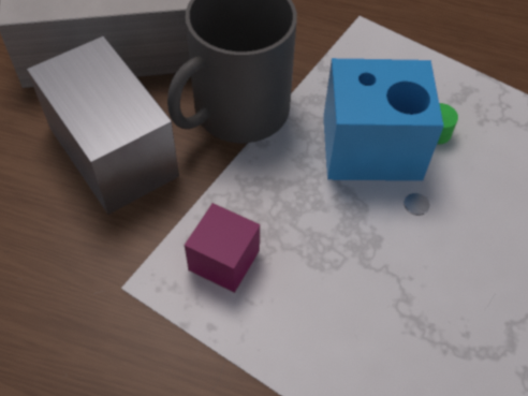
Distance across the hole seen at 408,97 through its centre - 35 millimetres
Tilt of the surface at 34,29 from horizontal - 90 deg
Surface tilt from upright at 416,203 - 90 deg
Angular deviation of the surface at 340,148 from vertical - 0 deg
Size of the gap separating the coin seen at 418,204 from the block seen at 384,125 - 13 millimetres
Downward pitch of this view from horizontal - 57 deg
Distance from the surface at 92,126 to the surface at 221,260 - 140 millimetres
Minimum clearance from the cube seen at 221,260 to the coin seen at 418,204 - 127 millimetres
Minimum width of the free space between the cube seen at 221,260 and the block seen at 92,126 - 61 millimetres
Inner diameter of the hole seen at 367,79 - 14 millimetres
